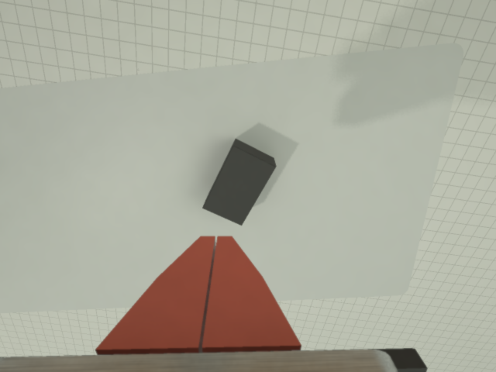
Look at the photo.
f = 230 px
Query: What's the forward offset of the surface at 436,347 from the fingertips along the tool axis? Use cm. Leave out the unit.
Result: 7.8
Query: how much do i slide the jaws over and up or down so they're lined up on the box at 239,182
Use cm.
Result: right 1.2; up 0.1
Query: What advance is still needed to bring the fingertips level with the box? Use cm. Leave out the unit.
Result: 7.7
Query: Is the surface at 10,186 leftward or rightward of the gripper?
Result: left
